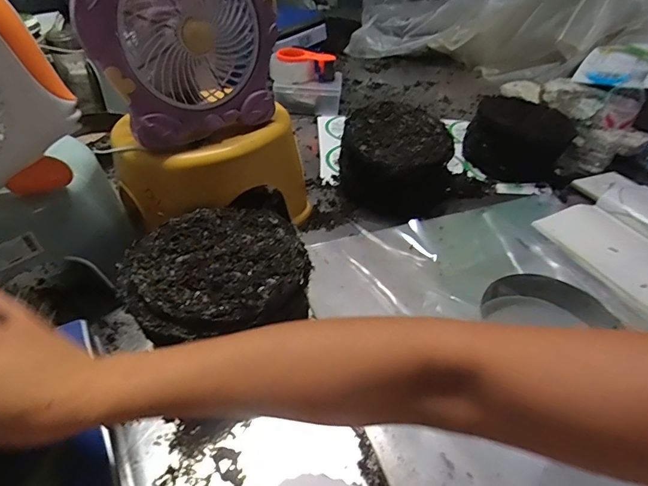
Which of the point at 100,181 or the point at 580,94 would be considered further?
the point at 580,94

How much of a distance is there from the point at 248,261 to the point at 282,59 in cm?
82.4

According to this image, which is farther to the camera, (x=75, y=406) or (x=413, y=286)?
(x=413, y=286)

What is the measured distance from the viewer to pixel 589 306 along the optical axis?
605 millimetres

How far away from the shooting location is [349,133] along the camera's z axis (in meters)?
0.81

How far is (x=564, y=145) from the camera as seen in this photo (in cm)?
94.8

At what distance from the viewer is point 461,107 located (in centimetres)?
131.0

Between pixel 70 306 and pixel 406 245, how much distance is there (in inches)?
20.85

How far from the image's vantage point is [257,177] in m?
0.72

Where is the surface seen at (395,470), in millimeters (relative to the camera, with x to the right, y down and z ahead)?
(77, 245, 451)

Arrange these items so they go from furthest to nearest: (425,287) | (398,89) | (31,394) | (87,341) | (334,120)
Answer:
1. (398,89)
2. (334,120)
3. (425,287)
4. (87,341)
5. (31,394)

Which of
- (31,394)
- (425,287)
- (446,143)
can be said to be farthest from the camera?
(446,143)

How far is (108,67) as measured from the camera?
0.49 metres

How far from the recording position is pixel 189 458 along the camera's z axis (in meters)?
0.45

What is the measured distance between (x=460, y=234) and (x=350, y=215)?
0.20 metres

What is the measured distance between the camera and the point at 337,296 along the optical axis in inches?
25.01

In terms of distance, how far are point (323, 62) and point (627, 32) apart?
0.90 meters

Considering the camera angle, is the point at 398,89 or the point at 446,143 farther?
the point at 398,89

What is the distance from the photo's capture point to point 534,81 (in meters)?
1.34

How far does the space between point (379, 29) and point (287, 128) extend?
4.015 ft

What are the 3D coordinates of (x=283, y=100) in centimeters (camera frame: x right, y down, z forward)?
(-11.0, -38.7, 113.9)

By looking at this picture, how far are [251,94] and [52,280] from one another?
0.41m

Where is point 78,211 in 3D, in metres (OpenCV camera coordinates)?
(-0.306, -0.039, 0.521)
